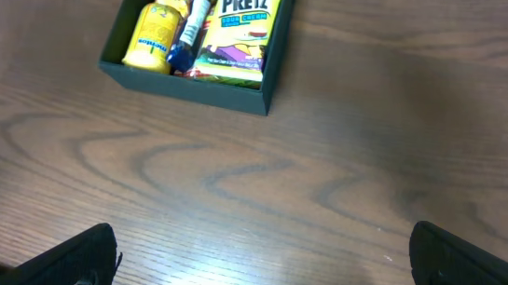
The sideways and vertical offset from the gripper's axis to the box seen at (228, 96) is 1.4in to the left and 1.4in down.
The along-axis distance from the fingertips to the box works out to 10.6in.
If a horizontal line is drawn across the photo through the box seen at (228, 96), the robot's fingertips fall below it.
